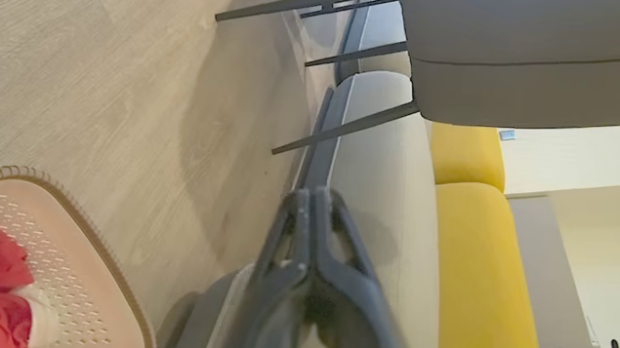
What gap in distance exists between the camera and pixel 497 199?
2.13 meters

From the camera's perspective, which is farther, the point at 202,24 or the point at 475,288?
the point at 475,288

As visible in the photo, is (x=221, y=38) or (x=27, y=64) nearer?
(x=27, y=64)

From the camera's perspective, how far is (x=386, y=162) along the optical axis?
140.1cm

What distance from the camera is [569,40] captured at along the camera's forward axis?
85.5cm

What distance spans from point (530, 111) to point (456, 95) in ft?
0.53

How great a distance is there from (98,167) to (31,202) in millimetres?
252

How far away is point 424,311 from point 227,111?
0.71 metres

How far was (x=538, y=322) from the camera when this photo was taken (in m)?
2.02

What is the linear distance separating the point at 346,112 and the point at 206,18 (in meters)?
0.74

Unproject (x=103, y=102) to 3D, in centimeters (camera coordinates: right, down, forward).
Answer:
(-30.6, -10.8, 70.7)

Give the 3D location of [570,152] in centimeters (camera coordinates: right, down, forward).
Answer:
(146.2, -12.4, 261.6)

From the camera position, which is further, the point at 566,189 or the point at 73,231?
the point at 566,189

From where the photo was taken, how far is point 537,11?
85.2 centimetres

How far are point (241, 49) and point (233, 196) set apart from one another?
1.209 ft

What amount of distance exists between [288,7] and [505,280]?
133.5 centimetres

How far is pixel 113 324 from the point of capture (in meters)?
0.53

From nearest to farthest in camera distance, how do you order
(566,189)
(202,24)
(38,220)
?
(38,220) → (202,24) → (566,189)

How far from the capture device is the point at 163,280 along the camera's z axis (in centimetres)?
80.5

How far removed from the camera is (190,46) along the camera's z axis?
3.081 ft

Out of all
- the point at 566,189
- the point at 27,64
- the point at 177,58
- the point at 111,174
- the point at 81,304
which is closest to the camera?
the point at 81,304

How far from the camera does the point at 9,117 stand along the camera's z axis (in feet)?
1.84

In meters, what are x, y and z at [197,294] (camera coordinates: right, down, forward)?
(-0.206, 0.218, 0.890)
